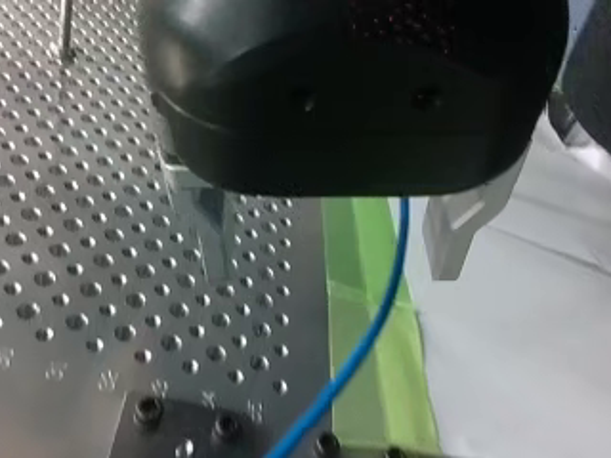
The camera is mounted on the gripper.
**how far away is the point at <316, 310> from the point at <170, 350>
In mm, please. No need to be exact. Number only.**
80

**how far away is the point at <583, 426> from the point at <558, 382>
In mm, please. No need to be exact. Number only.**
27

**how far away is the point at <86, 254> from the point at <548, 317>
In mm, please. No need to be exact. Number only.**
276

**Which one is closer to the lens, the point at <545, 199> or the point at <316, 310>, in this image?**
point at <316, 310>

